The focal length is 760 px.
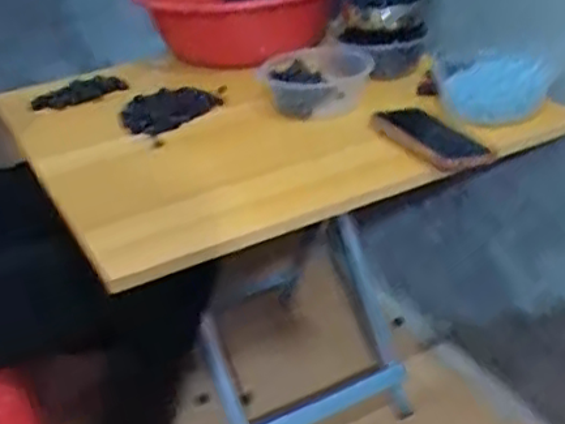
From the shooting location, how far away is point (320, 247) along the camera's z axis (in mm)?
1349

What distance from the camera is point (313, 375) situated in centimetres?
133.0

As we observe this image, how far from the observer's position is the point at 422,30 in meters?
1.134

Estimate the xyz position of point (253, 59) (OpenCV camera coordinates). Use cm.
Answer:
(-4.4, -23.2, 115.9)

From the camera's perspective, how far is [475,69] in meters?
0.981

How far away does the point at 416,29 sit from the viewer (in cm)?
112.4

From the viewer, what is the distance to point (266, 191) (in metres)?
0.806

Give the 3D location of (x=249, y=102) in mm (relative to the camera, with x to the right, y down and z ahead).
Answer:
(-45, -150, 1040)

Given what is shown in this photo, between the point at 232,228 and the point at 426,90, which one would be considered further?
the point at 426,90

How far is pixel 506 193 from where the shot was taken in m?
1.178

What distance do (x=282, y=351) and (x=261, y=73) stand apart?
0.507m

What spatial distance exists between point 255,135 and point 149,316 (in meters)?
0.291

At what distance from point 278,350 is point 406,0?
618mm

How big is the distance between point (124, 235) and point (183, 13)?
36.3cm

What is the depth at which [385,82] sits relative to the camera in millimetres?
1030

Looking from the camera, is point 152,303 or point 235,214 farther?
point 152,303

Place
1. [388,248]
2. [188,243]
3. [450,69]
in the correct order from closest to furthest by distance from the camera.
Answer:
[188,243] → [450,69] → [388,248]

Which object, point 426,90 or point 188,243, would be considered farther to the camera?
point 426,90

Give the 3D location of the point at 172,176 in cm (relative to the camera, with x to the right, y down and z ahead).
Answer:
(-12.4, -4.0, 85.5)

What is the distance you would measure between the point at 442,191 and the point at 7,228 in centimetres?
69.0

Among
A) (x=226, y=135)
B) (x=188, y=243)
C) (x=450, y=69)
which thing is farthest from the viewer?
(x=450, y=69)

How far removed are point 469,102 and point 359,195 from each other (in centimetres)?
24.3

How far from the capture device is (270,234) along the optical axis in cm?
75.6
